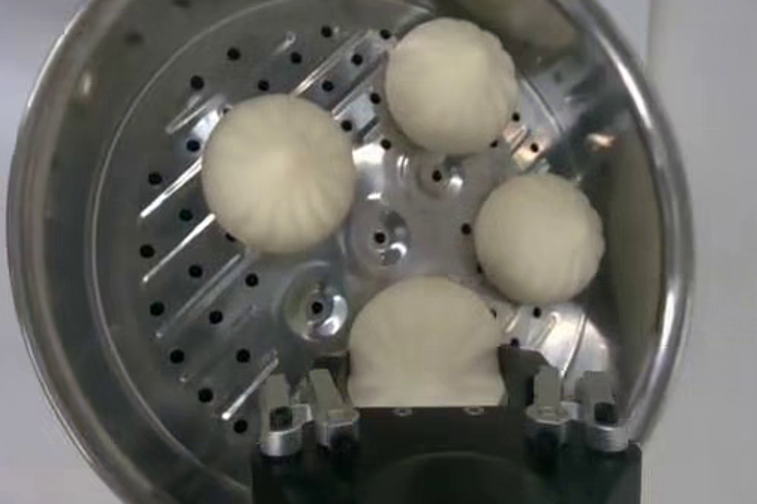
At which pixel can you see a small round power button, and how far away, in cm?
No small round power button in view.
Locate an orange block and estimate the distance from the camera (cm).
Orange block not found.
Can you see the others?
Yes.
